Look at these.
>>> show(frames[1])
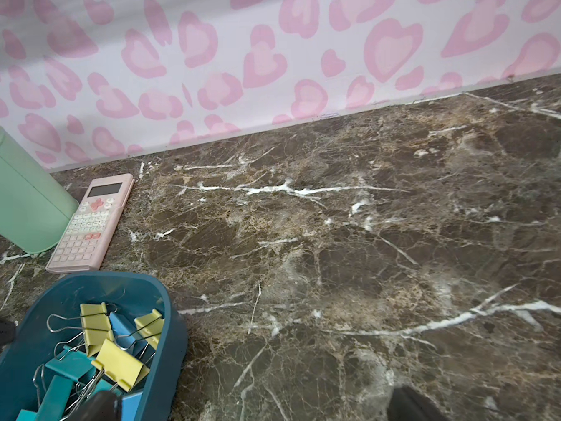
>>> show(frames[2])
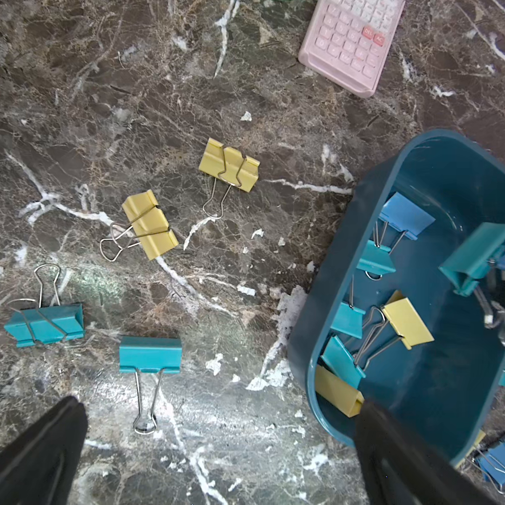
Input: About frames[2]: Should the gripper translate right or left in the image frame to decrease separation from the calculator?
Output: right
